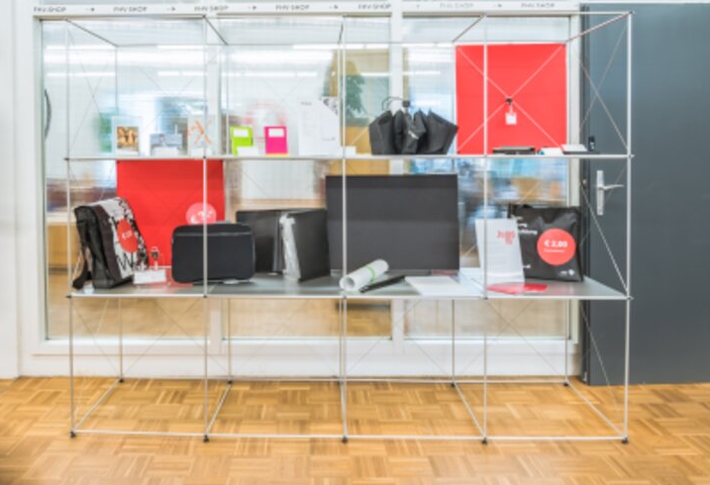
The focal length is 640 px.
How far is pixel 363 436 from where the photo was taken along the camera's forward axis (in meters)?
3.05

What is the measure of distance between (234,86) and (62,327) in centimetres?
179

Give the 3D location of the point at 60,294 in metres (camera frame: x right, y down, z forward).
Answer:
(-1.79, 0.32, 3.80)

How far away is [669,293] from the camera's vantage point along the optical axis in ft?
12.7

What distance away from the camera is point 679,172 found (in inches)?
150

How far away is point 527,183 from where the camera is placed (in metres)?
3.94

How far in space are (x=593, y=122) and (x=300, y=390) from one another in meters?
2.25

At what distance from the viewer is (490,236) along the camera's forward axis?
10.4 feet

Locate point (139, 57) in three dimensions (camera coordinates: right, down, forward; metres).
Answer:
(-1.30, -1.11, 3.71)

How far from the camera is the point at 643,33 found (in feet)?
12.2

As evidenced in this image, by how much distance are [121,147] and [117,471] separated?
5.17 ft

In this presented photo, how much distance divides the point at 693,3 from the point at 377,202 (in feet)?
7.16

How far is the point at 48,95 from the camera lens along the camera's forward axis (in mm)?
3666

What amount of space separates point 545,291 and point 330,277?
1048mm

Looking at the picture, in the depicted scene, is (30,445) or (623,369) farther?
(623,369)

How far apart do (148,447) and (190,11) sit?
7.76 feet

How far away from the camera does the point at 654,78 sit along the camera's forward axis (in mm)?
3739

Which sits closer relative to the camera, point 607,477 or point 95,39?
point 607,477

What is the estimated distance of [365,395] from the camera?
364cm

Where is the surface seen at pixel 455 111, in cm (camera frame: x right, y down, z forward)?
(57, -77, 376)

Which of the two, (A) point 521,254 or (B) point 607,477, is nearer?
(B) point 607,477
